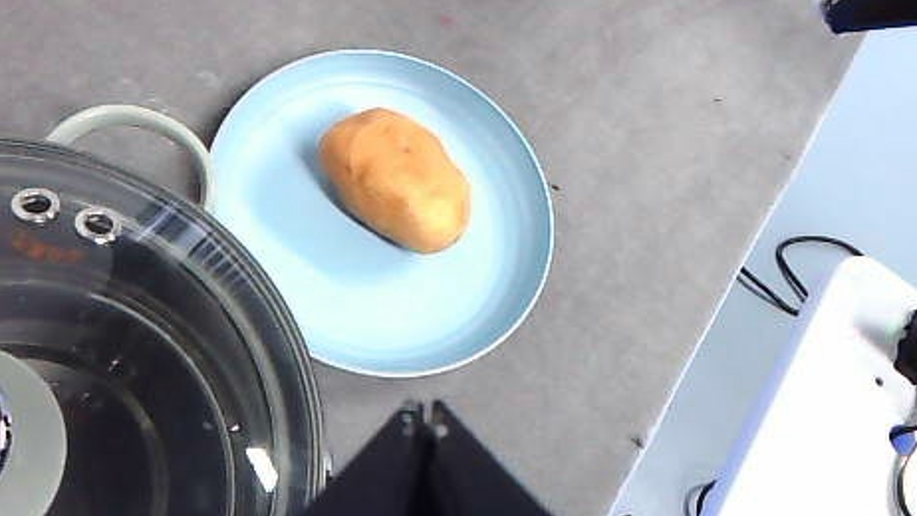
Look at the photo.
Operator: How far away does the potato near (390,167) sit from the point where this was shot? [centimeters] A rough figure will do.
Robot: About 48 cm
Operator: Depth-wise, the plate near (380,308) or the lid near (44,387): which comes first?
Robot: The lid
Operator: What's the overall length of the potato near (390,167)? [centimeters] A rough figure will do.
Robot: About 9 cm
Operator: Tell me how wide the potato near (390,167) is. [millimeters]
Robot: About 62 mm
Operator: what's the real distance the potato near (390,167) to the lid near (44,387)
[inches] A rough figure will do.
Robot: About 9 in
